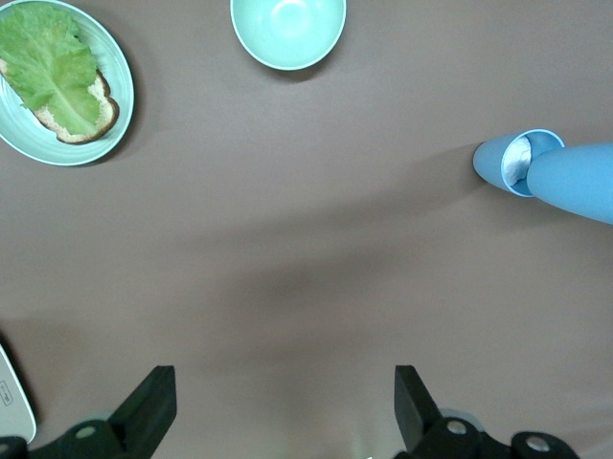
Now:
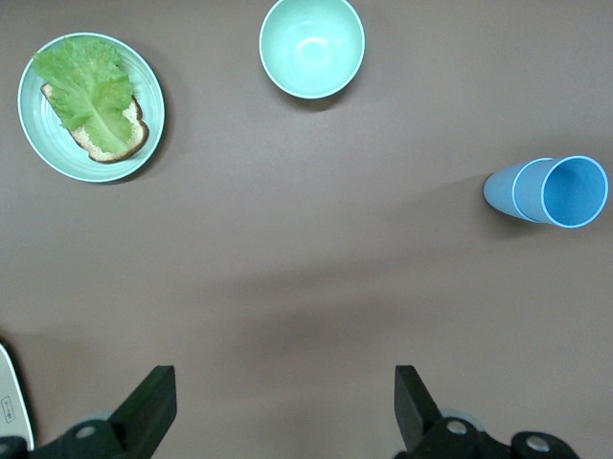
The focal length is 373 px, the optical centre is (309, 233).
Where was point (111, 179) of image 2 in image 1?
[84, 161]
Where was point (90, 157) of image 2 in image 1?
[58, 138]
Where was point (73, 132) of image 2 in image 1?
[36, 112]
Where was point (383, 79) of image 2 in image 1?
[368, 44]
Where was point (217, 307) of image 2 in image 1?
[205, 287]
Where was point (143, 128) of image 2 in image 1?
[112, 105]
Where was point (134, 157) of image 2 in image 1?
[106, 137]
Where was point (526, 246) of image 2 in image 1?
[514, 217]
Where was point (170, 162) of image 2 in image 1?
[145, 141]
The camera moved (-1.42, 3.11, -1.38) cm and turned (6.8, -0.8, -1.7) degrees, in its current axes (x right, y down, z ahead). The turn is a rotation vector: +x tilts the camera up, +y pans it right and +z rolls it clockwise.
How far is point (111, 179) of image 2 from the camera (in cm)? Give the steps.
In image 1: (84, 161)
Lens distortion: small
Without the rotation = (84, 161) rotated by (-6.8, 0.8, 1.7) degrees = (96, 200)
Disparity in y = 200 - 179 = 21 px
Pixels from centre = 200 - 233 = -33 px
Depth = (focal length * move down - pixels from centre * move ahead) / disparity = (373 * 3.11 - (-33) * (-1.38)) / 21 = (1160.03 - 45.54) / 21 = 1114.49 / 21 = 53.1 cm
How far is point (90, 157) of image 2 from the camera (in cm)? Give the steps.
In image 1: (58, 138)
Lens distortion: small
Without the rotation = (58, 138) rotated by (-6.8, 0.8, 1.7) degrees = (73, 178)
Disparity in y = 178 - 157 = 21 px
Pixels from centre = 178 - 233 = -55 px
Depth = (focal length * move down - pixels from centre * move ahead) / disparity = (373 * 3.11 - (-55) * (-1.38)) / 21 = (1160.03 - 75.9) / 21 = 1084.13 / 21 = 51.6 cm
